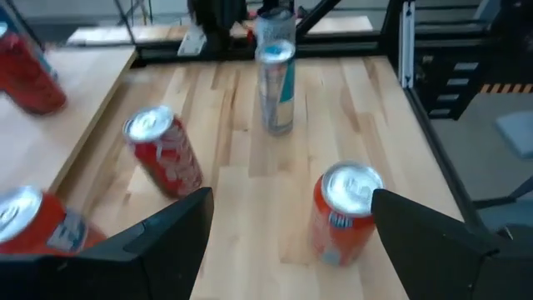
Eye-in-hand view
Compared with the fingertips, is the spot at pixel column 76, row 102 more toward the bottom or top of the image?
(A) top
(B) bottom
(A)
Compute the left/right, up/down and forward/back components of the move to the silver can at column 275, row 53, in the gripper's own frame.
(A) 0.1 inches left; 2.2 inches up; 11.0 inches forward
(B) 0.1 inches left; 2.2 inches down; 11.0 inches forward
(A)
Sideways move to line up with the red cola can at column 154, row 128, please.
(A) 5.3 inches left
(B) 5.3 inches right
(A)
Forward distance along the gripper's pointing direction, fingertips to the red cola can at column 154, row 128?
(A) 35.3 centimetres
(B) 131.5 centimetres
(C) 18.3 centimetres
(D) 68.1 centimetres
(C)
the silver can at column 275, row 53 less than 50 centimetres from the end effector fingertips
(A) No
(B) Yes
(B)
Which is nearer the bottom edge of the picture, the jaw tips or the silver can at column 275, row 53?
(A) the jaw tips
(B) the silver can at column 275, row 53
(A)
